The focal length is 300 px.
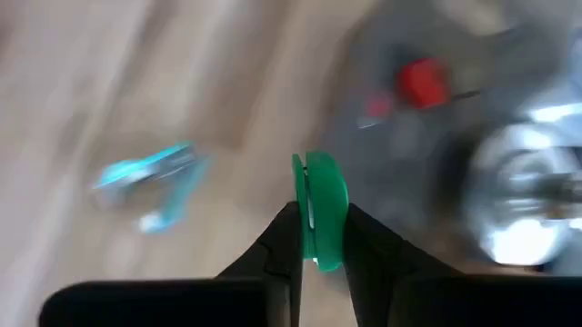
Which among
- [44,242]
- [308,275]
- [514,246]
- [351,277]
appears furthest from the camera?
[514,246]

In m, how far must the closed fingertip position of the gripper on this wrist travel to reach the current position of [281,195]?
0.110

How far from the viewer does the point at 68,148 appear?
17.2 cm

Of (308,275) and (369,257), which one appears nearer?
(369,257)

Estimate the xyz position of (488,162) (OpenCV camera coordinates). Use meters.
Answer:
(0.155, -0.002, 0.236)

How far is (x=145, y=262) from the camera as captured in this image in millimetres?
187

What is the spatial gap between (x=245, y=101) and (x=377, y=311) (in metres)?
0.168

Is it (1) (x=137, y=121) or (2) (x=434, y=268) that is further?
(1) (x=137, y=121)

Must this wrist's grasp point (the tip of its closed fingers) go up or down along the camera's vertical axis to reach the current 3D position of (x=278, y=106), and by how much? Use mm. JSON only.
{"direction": "up", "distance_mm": 60}

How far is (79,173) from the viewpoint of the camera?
0.571 ft

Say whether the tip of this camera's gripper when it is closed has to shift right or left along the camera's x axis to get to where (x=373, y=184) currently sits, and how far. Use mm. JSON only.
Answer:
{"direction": "right", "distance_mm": 52}

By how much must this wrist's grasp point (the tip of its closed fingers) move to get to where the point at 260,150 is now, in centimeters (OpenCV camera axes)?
(-3.6, -2.8, 10.2)

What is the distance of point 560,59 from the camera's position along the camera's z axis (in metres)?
0.205

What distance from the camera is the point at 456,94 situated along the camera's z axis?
267 millimetres

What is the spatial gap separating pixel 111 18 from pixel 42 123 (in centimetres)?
7.4

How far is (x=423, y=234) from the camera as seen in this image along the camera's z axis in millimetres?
256

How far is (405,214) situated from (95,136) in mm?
235

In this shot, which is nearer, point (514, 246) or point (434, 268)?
point (434, 268)

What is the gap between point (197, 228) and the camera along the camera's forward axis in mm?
197

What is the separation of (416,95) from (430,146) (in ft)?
0.157

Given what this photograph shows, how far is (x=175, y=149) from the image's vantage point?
0.180m

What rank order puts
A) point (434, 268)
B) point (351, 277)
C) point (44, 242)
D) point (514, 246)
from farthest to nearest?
point (514, 246), point (44, 242), point (351, 277), point (434, 268)

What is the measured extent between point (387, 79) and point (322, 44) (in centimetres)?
6.2

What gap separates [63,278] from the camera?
0.172 meters

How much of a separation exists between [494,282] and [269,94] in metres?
0.193

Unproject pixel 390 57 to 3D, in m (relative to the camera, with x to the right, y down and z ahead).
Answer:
(0.077, -0.088, 0.243)

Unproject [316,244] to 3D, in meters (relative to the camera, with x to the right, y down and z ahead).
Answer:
(0.006, 0.025, 0.093)
